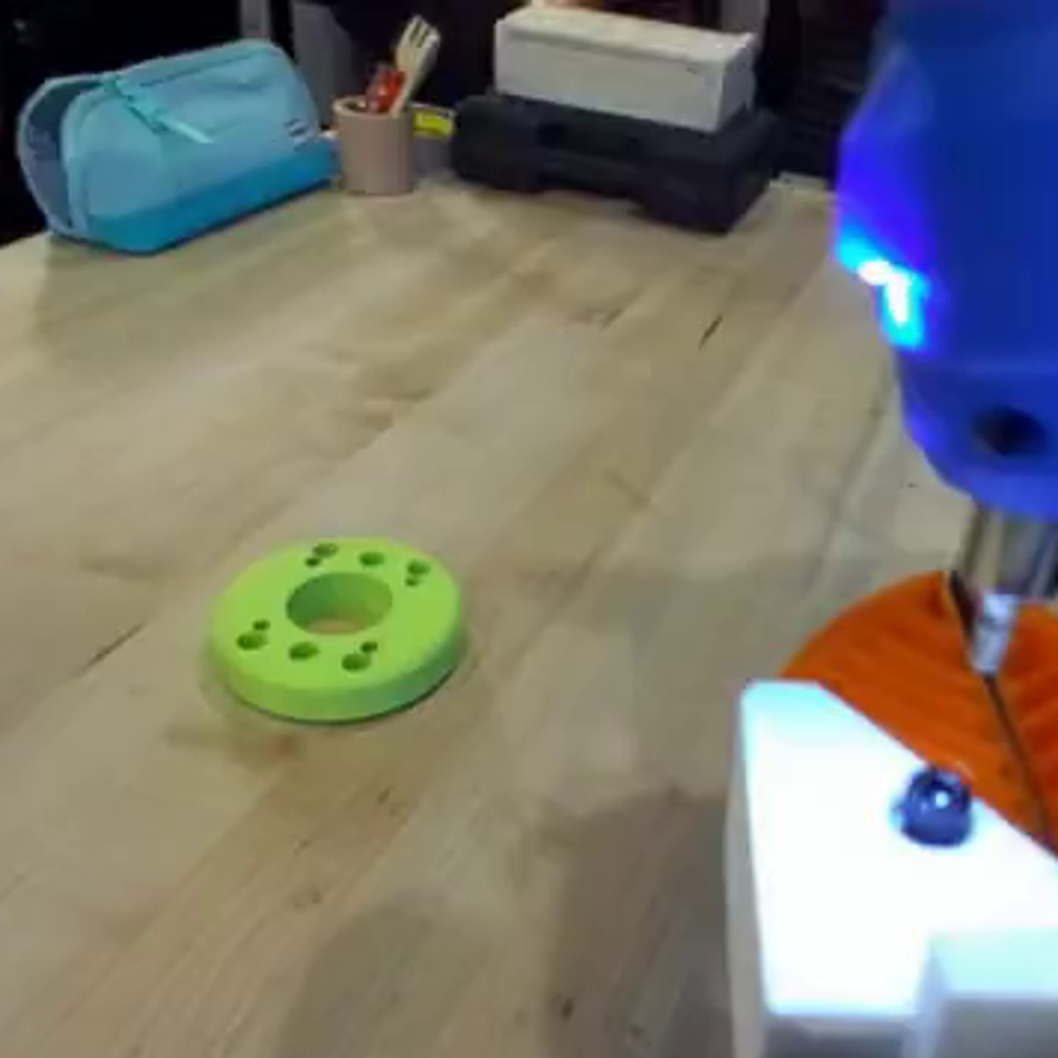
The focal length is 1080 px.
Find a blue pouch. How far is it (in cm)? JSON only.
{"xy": [167, 147], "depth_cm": 68.7}
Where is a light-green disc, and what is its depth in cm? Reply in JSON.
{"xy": [337, 634], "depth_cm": 41.2}
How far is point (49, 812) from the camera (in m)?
0.337
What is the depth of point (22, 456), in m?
0.493
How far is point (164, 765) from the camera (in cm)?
35.6
